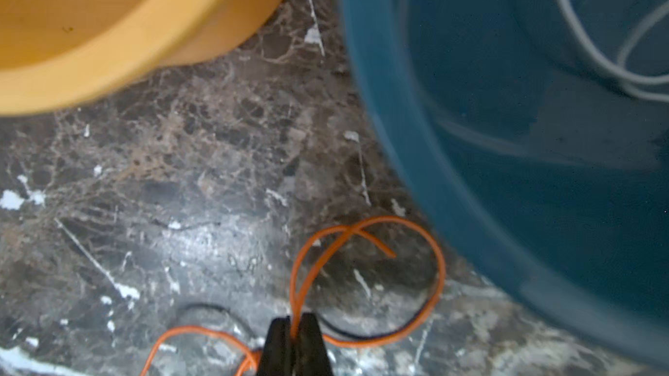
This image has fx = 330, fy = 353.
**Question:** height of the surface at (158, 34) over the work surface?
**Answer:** about 66 mm

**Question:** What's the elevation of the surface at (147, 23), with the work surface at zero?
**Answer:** about 66 mm

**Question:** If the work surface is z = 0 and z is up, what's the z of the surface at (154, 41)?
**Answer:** about 66 mm

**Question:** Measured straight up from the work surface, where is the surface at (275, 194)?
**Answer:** about 0 mm

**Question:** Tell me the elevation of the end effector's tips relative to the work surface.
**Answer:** about 22 mm

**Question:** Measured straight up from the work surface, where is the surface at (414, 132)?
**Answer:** about 66 mm

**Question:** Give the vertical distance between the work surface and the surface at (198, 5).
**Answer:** about 66 mm

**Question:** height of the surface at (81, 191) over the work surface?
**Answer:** about 0 mm

